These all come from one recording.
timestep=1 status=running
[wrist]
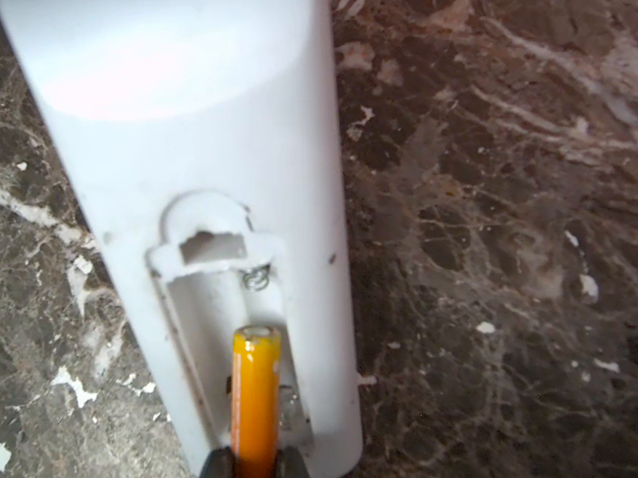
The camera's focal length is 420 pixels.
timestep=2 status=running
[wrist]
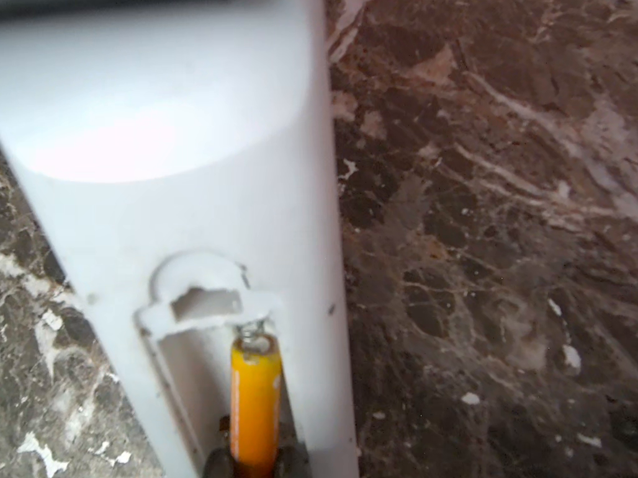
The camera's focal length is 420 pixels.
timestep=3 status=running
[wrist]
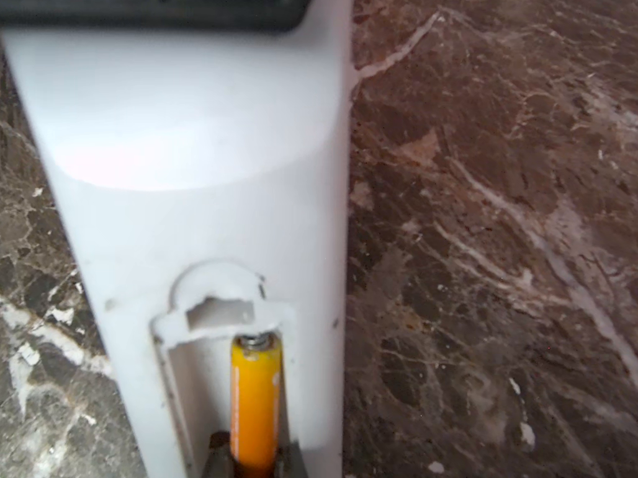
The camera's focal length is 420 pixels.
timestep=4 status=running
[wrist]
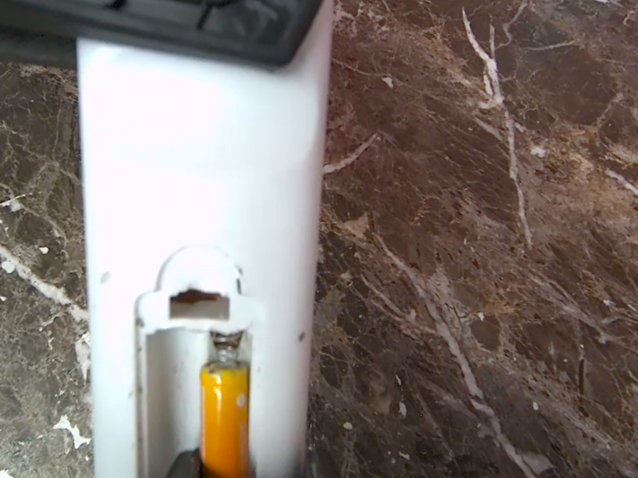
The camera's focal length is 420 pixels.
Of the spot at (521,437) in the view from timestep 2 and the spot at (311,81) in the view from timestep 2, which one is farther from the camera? The spot at (521,437) in the view from timestep 2.
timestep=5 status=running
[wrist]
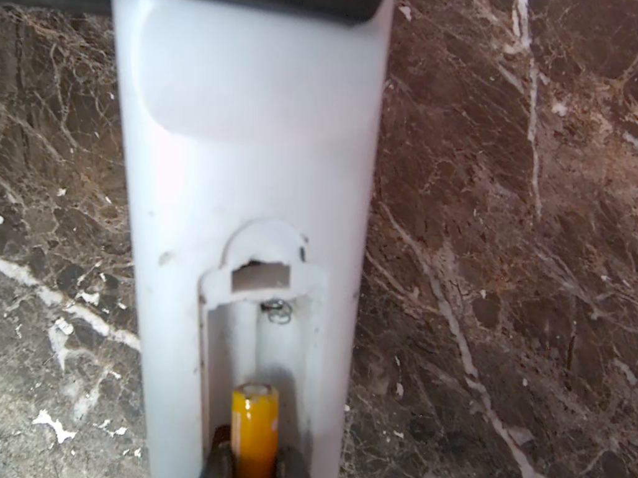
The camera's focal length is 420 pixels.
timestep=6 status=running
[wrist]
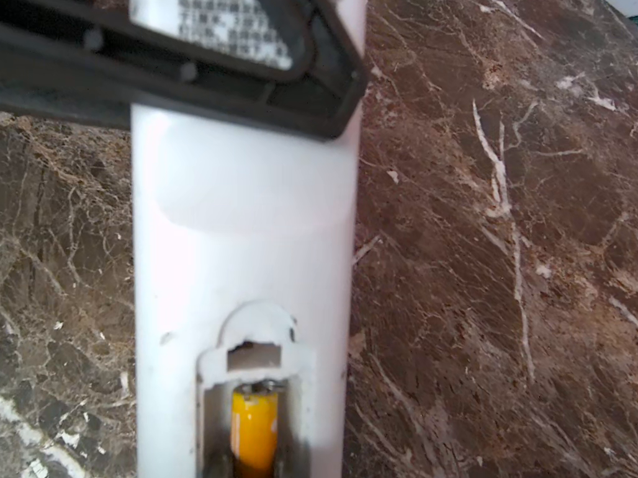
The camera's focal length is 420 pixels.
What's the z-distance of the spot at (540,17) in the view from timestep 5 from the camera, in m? Around 0.269 meters.
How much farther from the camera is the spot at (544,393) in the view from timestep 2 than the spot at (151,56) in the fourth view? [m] 0.056 meters.
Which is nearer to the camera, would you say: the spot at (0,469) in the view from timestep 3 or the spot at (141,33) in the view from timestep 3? The spot at (141,33) in the view from timestep 3.
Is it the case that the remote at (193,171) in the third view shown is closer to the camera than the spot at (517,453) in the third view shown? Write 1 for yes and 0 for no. 1
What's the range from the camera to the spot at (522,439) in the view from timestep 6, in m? Around 0.236 meters.
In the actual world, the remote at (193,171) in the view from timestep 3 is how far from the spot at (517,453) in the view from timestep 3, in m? Around 0.130 meters.
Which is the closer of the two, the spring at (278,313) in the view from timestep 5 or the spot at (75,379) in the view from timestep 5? The spring at (278,313) in the view from timestep 5.
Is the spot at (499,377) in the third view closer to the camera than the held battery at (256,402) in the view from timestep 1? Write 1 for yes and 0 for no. 0
